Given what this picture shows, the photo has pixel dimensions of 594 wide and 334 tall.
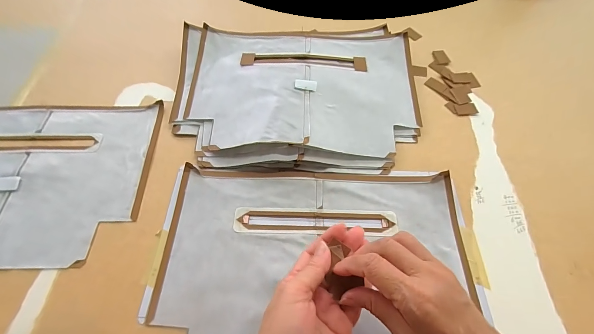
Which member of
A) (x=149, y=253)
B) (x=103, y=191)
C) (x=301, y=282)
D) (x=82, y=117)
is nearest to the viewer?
(x=301, y=282)

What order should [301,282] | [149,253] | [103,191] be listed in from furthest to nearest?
[103,191] > [149,253] > [301,282]

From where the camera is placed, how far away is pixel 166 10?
560 millimetres

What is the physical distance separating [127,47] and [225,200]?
1.194ft

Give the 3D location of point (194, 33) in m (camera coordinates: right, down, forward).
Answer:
(-0.171, -0.221, 0.479)

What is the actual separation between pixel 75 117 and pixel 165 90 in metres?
0.129

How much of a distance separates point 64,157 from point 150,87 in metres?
0.156

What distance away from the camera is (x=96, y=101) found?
1.581ft

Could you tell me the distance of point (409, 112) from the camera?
42.7 cm

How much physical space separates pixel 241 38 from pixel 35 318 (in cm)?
45.9

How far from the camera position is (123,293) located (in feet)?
1.036

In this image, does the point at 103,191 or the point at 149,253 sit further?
the point at 103,191

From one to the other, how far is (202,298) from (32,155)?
31.9cm

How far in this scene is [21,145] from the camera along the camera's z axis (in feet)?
1.344

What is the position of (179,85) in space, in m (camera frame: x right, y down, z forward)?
(-0.183, -0.127, 0.450)

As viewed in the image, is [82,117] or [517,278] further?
[82,117]

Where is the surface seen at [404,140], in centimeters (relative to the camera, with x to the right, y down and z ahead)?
(15.5, -3.9, 41.6)

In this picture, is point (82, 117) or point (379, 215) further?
point (82, 117)

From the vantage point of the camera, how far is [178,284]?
0.320m

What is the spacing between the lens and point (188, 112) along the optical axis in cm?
43.0

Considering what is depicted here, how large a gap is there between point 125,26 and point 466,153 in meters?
0.623

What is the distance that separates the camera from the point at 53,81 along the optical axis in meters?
0.472

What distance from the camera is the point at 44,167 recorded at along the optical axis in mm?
387
